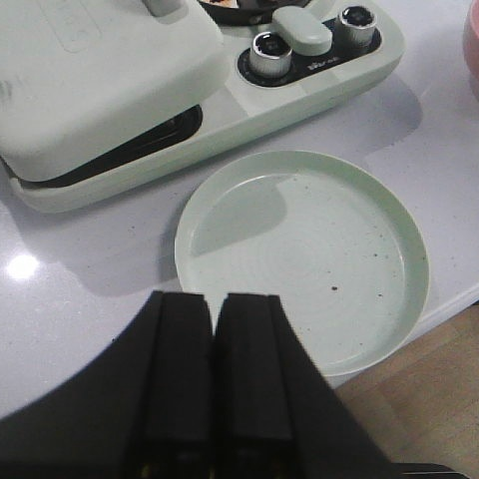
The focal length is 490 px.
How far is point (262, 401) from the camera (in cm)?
7.8
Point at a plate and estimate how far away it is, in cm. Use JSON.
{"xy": [300, 227], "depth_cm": 38.7}
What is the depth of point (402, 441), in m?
1.05
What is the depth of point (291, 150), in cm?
40.3
